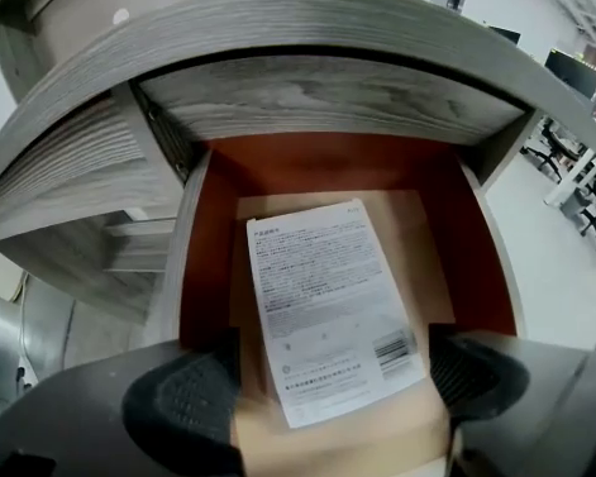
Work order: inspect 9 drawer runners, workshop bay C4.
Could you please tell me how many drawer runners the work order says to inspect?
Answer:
The work order says to inspect 9 drawer runners.
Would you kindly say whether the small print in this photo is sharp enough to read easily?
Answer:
No, the image is soft and most of the small print is too blurry to read easily.
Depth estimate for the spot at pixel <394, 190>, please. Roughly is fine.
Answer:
160 mm
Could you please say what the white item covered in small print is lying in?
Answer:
It is lying in an open drawer with a reddish-brown and tan interior.
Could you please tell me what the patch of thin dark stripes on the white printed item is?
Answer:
A barcode
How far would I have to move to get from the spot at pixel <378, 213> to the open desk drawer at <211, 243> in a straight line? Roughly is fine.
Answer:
130 mm
